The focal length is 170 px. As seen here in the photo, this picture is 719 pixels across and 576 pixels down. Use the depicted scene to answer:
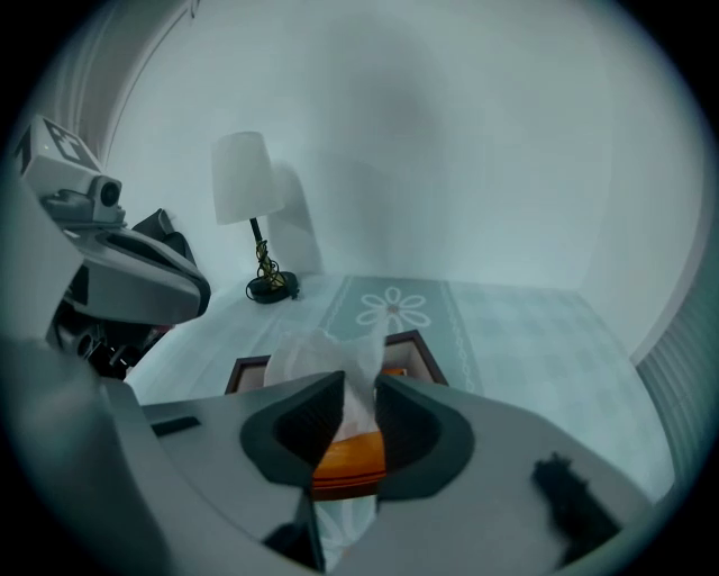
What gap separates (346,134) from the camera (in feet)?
0.987

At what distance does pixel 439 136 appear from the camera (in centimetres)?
26.6

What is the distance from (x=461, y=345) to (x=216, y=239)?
32.66 inches

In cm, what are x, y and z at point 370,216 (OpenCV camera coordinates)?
(2.2, -17.0, 39.5)

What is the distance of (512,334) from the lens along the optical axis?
0.850 ft

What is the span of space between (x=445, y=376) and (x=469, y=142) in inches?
17.61

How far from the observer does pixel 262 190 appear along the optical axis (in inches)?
11.25

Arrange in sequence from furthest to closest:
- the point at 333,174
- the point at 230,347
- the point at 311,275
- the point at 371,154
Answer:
1. the point at 311,275
2. the point at 333,174
3. the point at 371,154
4. the point at 230,347

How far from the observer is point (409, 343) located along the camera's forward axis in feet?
0.558

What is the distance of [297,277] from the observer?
0.512m

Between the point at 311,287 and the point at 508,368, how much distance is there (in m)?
0.466

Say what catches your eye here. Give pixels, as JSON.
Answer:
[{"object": "white crumpled tissue tuft", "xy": [311, 353]}]

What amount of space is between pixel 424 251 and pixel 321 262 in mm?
289

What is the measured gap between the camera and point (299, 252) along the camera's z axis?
49.2 centimetres

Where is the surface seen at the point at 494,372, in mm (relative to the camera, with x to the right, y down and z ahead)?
(208, 134, 208)

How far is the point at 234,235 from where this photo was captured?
50.0 centimetres

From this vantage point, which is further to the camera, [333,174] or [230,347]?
[333,174]

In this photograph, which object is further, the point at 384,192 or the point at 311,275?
the point at 311,275
